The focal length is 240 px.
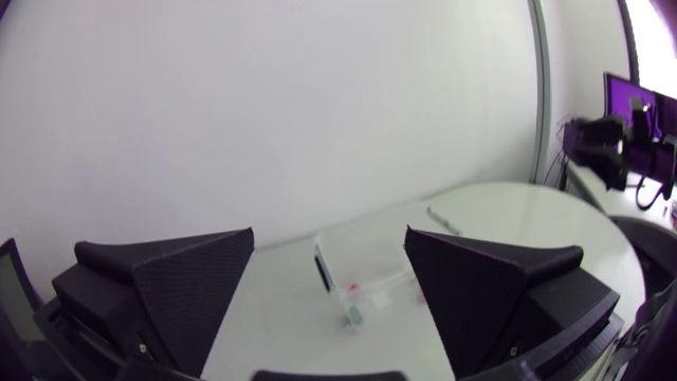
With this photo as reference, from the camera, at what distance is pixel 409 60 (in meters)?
0.693

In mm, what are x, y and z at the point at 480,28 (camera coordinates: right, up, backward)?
(636, 604, -717)

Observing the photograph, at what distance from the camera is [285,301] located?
54.7 cm

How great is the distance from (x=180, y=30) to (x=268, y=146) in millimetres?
434

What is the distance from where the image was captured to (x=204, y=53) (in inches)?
20.68

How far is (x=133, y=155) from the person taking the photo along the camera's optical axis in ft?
1.797

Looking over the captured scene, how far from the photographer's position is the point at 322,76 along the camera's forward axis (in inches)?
25.23

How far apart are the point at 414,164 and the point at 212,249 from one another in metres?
0.836

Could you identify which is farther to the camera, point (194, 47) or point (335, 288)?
point (194, 47)

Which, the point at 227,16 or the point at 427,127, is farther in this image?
the point at 427,127

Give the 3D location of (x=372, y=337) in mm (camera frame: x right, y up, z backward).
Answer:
(94, -349, -417)

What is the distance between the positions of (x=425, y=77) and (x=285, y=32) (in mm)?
483

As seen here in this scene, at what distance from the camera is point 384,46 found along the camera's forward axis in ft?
2.147

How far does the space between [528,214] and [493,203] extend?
0.505 feet

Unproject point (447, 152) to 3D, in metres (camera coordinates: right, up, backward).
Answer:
(0.472, 0.078, -0.864)

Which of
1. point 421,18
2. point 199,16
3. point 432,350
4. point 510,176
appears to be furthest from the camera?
point 510,176

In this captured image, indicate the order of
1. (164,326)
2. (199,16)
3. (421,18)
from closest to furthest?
1. (164,326)
2. (199,16)
3. (421,18)

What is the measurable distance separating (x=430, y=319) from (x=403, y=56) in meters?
0.743

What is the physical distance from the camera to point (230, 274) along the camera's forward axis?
0.283ft

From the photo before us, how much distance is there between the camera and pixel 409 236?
10.9 centimetres

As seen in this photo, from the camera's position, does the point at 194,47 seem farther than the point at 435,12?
No

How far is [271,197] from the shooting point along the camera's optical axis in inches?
28.41

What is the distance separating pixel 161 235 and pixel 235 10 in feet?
2.432
